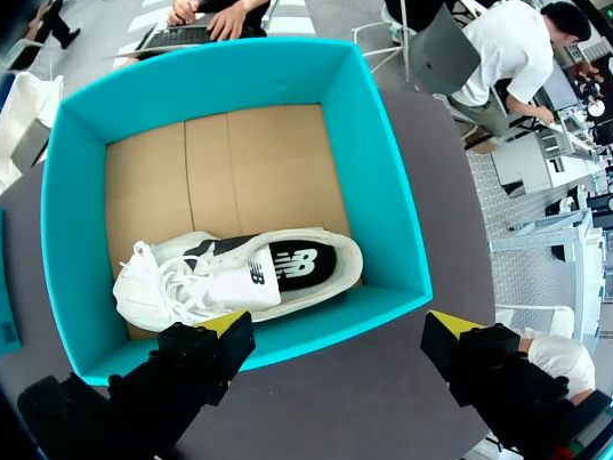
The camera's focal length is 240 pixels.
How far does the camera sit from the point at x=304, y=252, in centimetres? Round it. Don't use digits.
Twenty-seven centimetres
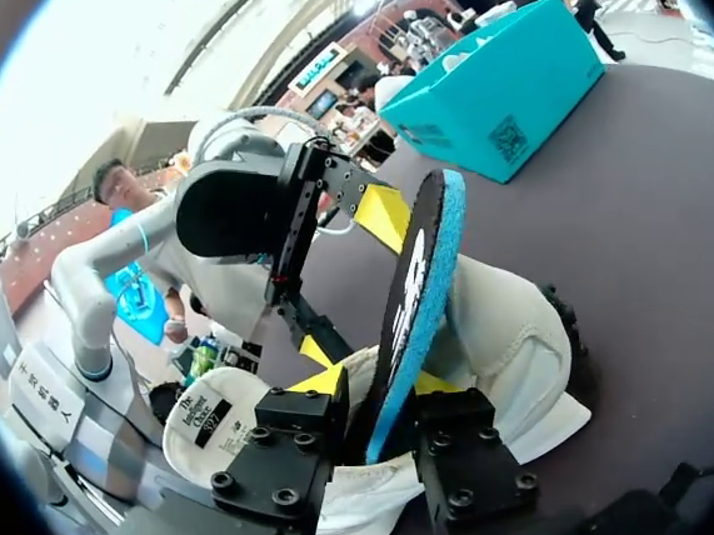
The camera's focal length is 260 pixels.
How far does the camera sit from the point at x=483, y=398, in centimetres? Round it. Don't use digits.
Seven centimetres
